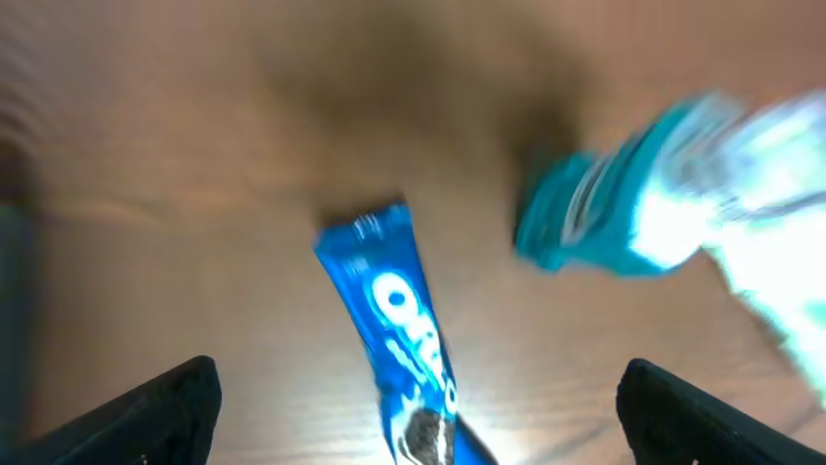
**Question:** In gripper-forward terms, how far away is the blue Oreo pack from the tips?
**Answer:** Still 15.2 centimetres.

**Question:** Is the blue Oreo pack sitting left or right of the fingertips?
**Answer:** Left, as far as I can tell.

